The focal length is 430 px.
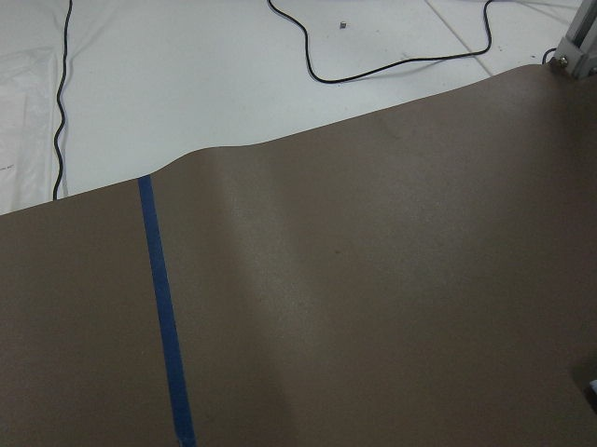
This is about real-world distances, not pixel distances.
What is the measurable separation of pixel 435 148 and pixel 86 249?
27.3 cm

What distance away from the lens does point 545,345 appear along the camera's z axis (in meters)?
0.26

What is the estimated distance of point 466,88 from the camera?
0.38 metres

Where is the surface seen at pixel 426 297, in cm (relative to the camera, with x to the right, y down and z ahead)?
(8.2, 4.6, 27.8)

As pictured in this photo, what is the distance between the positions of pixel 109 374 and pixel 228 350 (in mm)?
73

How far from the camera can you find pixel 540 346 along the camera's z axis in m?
0.26

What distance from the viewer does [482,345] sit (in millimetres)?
260

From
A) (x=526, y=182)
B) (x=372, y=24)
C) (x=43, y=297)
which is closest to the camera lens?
(x=43, y=297)

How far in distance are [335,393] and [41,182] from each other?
417mm

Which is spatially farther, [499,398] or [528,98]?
[528,98]

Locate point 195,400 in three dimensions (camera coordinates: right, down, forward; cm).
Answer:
(-6.0, 10.2, 25.2)

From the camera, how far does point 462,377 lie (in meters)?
0.25

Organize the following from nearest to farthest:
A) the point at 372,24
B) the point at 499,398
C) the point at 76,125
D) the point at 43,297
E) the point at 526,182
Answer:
the point at 499,398
the point at 43,297
the point at 526,182
the point at 76,125
the point at 372,24

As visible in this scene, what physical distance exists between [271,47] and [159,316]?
0.43 metres

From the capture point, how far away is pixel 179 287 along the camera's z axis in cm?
29.1

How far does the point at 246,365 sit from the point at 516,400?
0.15 metres

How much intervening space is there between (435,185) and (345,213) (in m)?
0.07

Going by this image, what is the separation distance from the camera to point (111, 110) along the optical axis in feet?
1.78

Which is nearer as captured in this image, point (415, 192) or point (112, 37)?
point (415, 192)

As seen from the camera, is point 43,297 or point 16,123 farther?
point 16,123

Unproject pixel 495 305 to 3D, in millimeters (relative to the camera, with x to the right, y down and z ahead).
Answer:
(124, 50, 272)

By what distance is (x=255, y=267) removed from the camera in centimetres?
29.6

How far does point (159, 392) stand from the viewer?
0.26 metres
